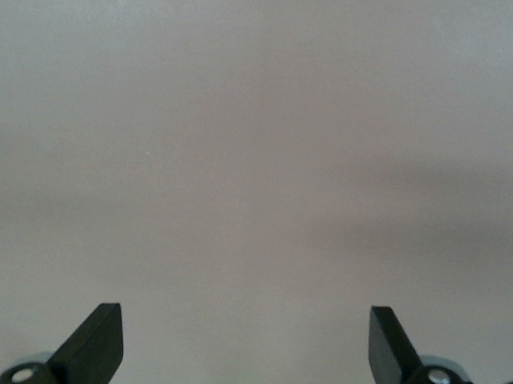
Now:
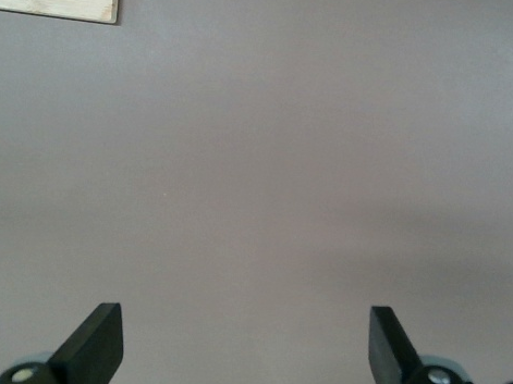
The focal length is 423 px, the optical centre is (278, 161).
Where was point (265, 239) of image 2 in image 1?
[256, 196]
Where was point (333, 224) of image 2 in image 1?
[327, 176]
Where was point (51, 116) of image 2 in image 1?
[20, 76]
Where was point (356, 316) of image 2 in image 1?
[356, 272]
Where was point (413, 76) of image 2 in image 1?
[407, 11]
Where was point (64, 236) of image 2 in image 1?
[47, 202]
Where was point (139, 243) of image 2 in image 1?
[125, 205]
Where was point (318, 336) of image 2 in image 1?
[316, 293]
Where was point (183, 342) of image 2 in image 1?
[178, 304]
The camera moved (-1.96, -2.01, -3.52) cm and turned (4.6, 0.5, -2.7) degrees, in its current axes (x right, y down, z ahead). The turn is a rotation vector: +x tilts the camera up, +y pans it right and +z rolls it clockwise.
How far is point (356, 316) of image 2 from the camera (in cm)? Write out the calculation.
Match in image 1: (356, 272)
Lens distortion: small
With the camera's turn undone = (356, 272) rotated by (-4.6, -0.5, 2.7) degrees = (348, 313)
Disparity in x = 348 - 356 = -8 px, too small to triangulate
Estimated depth ≈ 61.5 cm
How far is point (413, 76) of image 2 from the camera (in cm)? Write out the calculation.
Match in image 1: (407, 11)
Lens distortion: small
With the camera's turn undone = (407, 11) rotated by (-4.6, -0.5, 2.7) degrees = (406, 54)
Disparity in y = 54 - 76 = -22 px
Pixels from centre = 54 - 161 = -107 px
Depth = (focal length * move down - pixels from centre * move ahead) / disparity = (423 * (-2.01) - (-107) * (-3.52)) / (-22) = (-850.23 - 376.64) / (-22) = -1226.87 / (-22) = 55.8 cm
